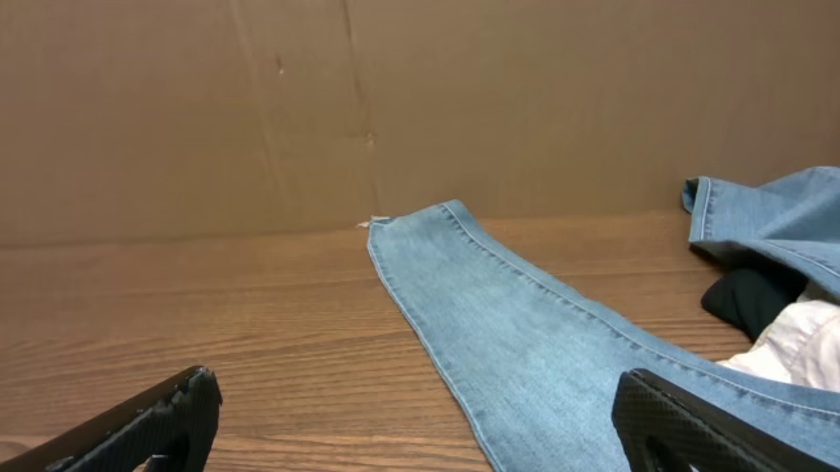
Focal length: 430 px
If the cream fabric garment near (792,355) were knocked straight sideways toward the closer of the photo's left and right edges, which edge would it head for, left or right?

Right

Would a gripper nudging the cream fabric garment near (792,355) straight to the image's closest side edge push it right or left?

Right

